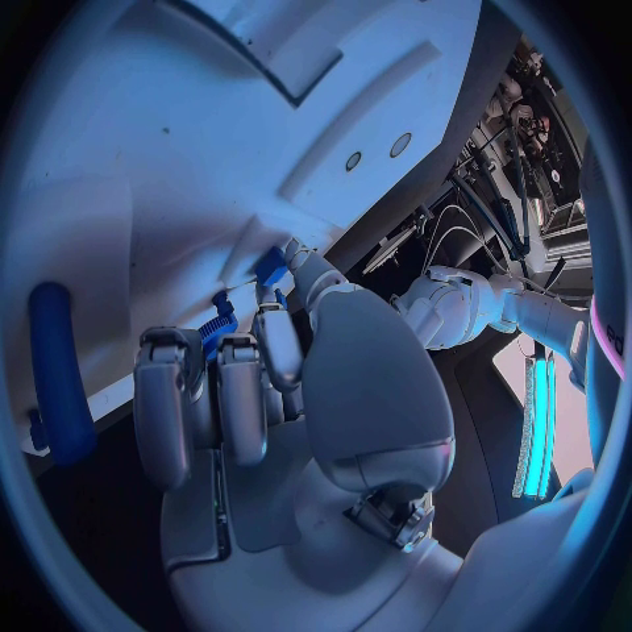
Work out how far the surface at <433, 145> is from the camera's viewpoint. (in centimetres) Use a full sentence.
Along the camera's viewing axis, the surface at <433, 145> is 14 centimetres out.
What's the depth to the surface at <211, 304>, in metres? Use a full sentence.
Measured from the camera, the surface at <211, 304> is 0.14 metres away.
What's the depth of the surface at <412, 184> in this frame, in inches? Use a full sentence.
In camera coordinates, the surface at <412, 184> has a depth of 10 inches.
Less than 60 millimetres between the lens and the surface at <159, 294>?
Nope
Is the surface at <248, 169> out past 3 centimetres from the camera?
Yep
